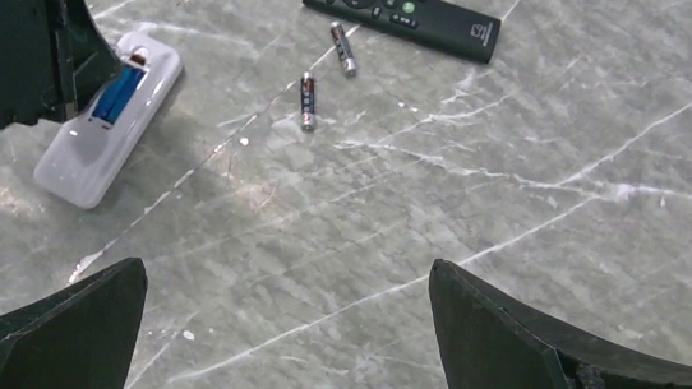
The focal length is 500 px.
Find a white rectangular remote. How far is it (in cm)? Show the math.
Pixel: (87, 153)
Edges: (60, 196), (158, 43)
Apparent span = √((158 − 60)² + (196 − 43)²) = 182 px
True span ≈ 12.9 cm
Distance = focal length × true span / apparent span = 500 × 12.9 / 182 = 35.4 cm
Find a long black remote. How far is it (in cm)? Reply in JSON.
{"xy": [402, 13], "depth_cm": 38.1}
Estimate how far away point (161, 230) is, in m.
0.35
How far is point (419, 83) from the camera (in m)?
0.38
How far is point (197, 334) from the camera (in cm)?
33.9
